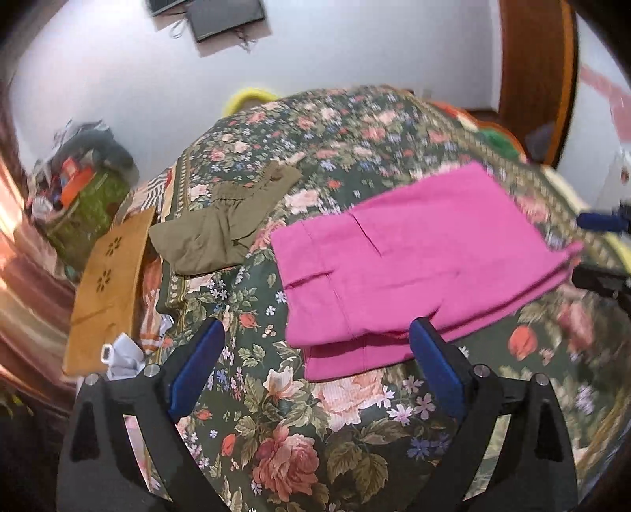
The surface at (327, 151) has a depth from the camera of 44.3 cm.
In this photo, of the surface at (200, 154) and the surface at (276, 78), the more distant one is the surface at (276, 78).
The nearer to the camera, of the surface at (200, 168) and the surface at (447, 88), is the surface at (200, 168).
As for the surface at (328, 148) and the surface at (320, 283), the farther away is the surface at (328, 148).
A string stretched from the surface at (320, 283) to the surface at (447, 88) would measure 211.2 cm.
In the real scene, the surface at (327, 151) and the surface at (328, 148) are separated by 2.4 cm, point to point.
